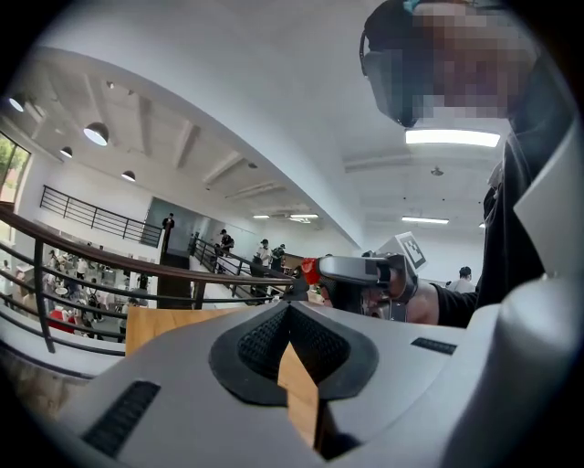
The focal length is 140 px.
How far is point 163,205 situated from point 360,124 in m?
5.99

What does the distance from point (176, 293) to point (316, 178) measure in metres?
3.94

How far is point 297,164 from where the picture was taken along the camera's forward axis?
1331 mm

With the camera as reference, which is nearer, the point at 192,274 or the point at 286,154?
the point at 192,274

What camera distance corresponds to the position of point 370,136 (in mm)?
1657

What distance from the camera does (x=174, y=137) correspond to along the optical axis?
247.7 centimetres

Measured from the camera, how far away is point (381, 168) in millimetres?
1992

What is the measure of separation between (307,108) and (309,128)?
311mm

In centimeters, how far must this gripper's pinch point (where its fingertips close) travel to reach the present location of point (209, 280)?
96.5

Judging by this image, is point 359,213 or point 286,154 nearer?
point 286,154

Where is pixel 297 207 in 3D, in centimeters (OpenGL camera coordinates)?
(31.0, 93.7, -470.0)

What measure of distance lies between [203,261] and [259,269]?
2963 mm

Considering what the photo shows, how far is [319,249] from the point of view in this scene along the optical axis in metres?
4.72

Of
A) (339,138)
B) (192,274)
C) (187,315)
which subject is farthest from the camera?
(339,138)

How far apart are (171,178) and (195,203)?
4.165 ft

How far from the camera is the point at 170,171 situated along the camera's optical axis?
3.70 meters

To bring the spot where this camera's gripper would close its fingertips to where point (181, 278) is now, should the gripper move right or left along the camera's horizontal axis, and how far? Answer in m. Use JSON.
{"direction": "left", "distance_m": 0.685}

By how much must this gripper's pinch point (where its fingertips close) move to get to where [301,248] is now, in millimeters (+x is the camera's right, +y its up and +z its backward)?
(467, -468, -5049)

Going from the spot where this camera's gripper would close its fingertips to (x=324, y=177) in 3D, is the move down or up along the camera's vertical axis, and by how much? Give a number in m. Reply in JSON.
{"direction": "up", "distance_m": 0.826}

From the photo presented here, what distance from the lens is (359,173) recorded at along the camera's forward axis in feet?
7.89

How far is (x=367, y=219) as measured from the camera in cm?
384.0

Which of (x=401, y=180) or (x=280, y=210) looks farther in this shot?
(x=280, y=210)

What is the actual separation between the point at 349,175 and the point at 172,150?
469.7 cm

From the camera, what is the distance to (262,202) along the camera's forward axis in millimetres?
5202

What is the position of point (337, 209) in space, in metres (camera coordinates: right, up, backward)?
(0.775, 0.394, -2.141)

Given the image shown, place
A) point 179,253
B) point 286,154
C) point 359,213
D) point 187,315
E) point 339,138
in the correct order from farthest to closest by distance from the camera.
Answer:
point 179,253 → point 359,213 → point 339,138 → point 286,154 → point 187,315

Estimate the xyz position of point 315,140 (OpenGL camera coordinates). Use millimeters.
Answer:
(340, 1213, -1576)
